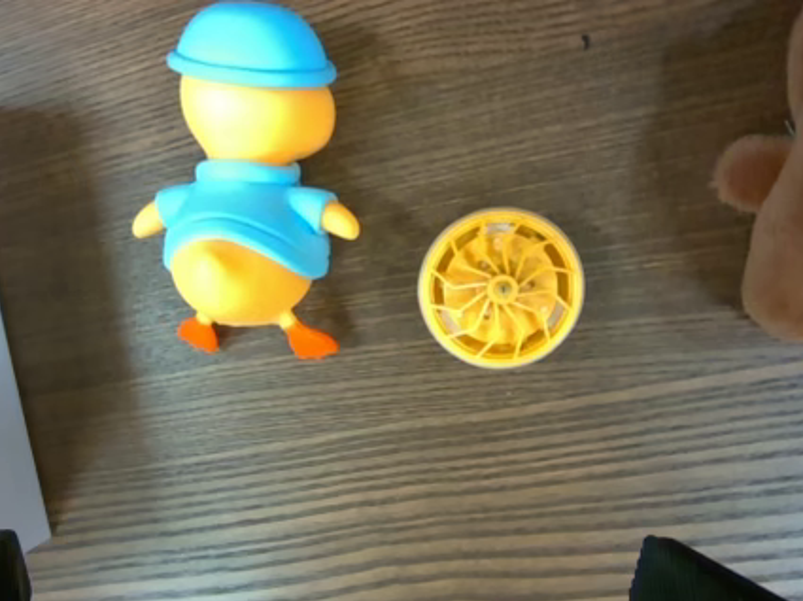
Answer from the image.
Is this statement true or false: the duck at (248,189) is not to the left of the yellow disc at (501,290)? Answer: false
After rotating this photo by 180 degrees, is the yellow disc at (501,290) to the left or right of the duck at (248,189)? Answer: left
If the robot collected items in top-down order as shown in the photo, which of the duck at (248,189) or the yellow disc at (501,290) would be collected earlier? Answer: the duck
